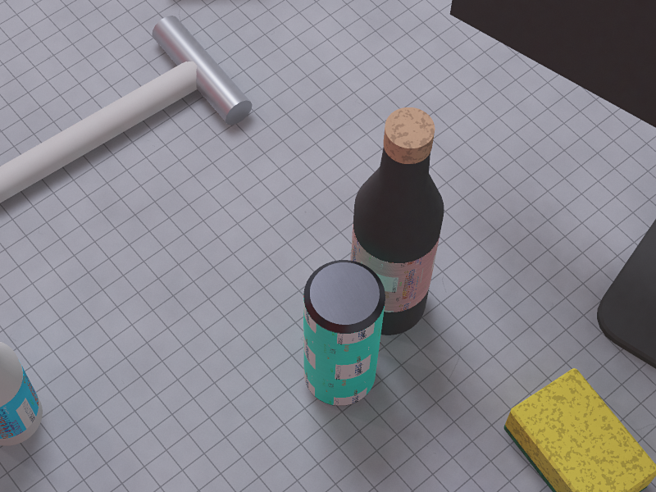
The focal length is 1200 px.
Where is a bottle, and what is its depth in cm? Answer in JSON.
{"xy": [400, 219], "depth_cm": 76.9}
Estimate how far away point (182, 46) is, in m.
1.002
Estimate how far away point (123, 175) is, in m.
0.970
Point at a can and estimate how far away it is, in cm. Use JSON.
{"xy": [342, 331], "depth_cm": 76.2}
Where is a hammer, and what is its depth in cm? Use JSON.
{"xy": [134, 108], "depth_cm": 97.4}
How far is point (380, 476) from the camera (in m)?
0.851
